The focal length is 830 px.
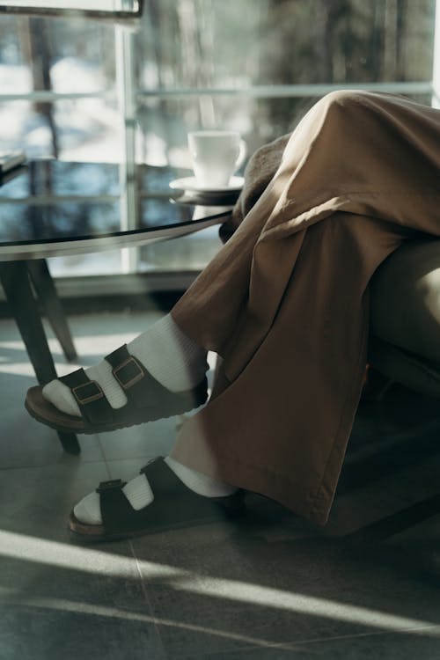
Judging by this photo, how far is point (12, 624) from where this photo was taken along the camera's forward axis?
1036 mm

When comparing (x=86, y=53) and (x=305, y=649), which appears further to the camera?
(x=86, y=53)

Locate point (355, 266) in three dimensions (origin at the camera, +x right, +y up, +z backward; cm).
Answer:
(19, 9, -115)

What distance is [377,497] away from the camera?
138 centimetres

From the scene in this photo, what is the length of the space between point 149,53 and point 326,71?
69 cm

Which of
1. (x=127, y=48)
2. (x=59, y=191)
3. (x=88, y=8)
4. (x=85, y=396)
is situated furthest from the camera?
(x=127, y=48)

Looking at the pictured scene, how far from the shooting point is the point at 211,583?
113cm

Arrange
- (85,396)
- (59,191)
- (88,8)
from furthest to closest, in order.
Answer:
(88,8) > (59,191) > (85,396)

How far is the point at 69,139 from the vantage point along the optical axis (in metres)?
2.79

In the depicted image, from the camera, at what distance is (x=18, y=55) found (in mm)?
2623

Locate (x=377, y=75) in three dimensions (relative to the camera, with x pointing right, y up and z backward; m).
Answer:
(0.56, 0.90, -2.94)

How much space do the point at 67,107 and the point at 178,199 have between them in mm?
1290

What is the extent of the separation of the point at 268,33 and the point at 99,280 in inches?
47.3

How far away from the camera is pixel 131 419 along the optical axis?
1.26 meters

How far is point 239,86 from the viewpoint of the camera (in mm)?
2588

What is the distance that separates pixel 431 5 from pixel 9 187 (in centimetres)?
167

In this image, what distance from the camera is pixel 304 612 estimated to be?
3.51 feet

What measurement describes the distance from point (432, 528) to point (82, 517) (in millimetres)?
534

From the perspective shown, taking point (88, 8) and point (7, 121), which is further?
point (7, 121)

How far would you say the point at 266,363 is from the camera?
117 cm

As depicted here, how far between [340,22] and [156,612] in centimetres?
249

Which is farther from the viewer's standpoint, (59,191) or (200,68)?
(200,68)

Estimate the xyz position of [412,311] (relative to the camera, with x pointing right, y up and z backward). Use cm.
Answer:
(26, 2, -111)
